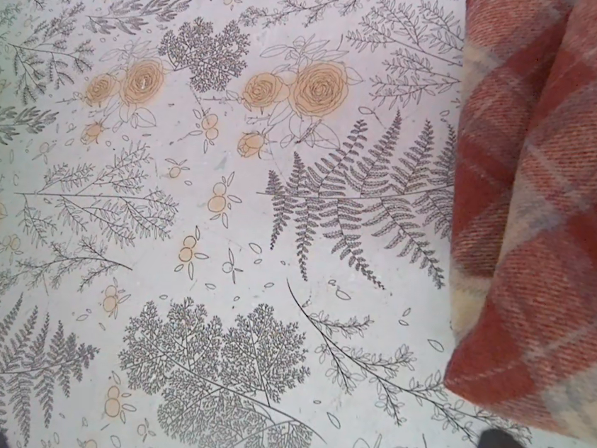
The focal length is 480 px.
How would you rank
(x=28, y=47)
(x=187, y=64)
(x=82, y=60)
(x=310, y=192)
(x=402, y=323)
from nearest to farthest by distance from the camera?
(x=402, y=323)
(x=310, y=192)
(x=187, y=64)
(x=82, y=60)
(x=28, y=47)

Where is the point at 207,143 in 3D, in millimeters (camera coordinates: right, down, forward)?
(-66, -54, 329)

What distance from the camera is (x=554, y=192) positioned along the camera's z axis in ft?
0.736

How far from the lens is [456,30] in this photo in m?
0.306

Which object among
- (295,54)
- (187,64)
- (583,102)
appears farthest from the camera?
(187,64)

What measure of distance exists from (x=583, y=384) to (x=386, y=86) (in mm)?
182

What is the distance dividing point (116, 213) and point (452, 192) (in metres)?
0.224

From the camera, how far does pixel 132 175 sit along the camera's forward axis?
33.9 cm

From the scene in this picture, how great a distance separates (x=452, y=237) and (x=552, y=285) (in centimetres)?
5.6

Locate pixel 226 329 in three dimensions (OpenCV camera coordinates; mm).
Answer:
(-44, 58, 285)

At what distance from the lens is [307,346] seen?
270 mm

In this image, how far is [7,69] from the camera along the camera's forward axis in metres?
0.418

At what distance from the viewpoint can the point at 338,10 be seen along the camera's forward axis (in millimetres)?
334

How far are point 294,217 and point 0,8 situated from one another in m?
0.400

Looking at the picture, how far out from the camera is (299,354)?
270 millimetres

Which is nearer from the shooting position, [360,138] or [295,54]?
[360,138]

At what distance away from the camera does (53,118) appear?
1.245 feet

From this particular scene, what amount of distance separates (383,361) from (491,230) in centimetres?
8.2

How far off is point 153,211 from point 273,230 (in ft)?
0.297

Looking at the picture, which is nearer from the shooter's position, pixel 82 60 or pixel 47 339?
pixel 47 339

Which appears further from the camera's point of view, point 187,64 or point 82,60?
point 82,60

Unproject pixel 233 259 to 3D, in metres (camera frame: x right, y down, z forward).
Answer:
(-0.042, 0.020, 0.298)

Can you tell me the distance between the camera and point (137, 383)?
0.949 feet
